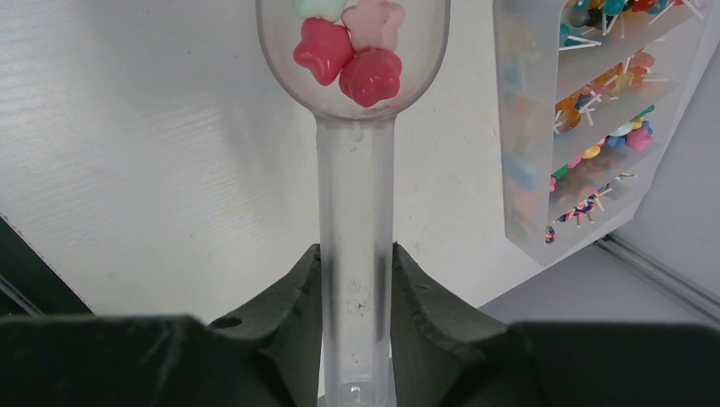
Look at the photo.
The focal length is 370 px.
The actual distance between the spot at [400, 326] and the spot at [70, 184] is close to 20 cm.
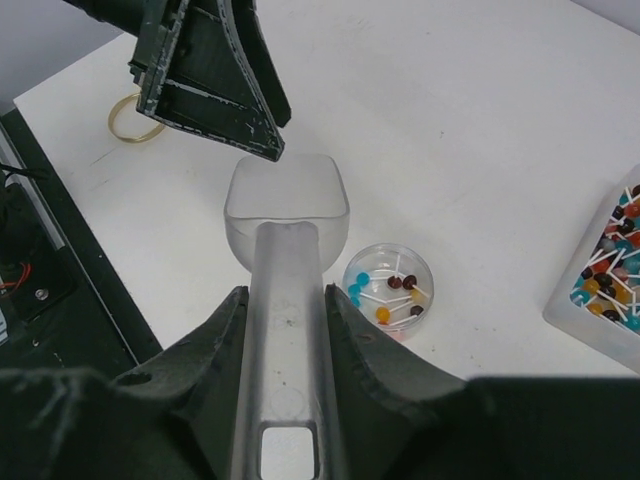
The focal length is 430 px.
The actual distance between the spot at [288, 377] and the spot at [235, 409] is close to 2 cm.
